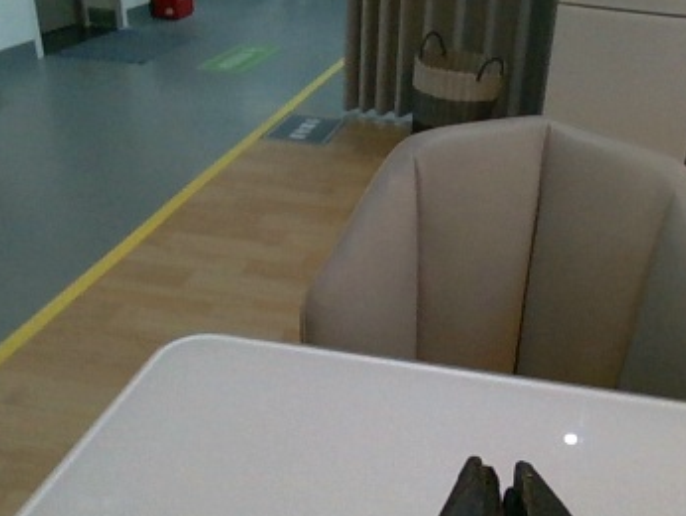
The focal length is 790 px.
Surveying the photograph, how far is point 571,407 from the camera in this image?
722 millimetres

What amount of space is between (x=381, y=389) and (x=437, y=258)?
0.158 meters

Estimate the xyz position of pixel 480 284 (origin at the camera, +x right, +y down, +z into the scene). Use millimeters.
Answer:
(145, 28, 822)

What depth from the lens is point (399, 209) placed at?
0.817m

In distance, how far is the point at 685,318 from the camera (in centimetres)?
74.5

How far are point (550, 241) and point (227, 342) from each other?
0.349 metres

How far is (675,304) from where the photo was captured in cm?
75.2

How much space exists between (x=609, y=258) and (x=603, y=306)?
50 mm

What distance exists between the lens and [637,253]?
2.541ft

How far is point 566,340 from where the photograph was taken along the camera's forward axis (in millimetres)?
817

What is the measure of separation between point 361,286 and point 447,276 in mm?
90

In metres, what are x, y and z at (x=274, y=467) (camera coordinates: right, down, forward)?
(-0.054, 0.168, 0.632)

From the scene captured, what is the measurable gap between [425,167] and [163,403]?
344 millimetres

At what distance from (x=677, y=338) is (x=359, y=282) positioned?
0.324m

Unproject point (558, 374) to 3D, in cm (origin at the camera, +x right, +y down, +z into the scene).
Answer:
(23.2, 12.5, 82.8)

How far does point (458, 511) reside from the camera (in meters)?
0.083

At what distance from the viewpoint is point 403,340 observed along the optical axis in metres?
0.841

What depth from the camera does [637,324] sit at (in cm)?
78.6
